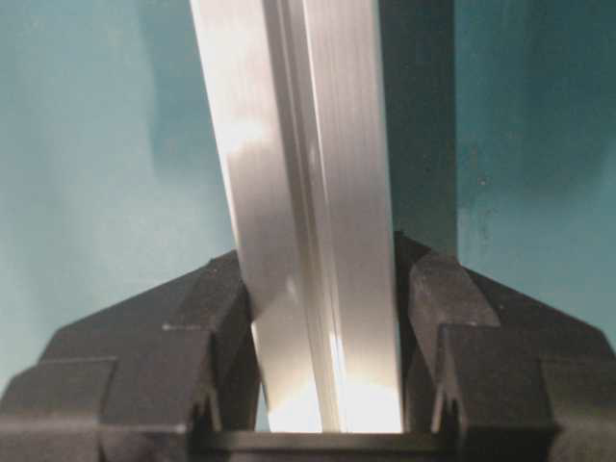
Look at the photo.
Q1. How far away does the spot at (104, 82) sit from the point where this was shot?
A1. Looks like 0.162 m.

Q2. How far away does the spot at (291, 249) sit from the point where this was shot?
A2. Looks like 0.121 m.

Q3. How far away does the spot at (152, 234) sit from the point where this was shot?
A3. Looks like 0.180 m.

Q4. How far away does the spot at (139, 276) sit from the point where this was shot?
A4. Looks like 0.187 m.

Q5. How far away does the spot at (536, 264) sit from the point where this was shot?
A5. Looks like 0.182 m.

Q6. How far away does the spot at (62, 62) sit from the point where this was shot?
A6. Looks like 0.160 m.

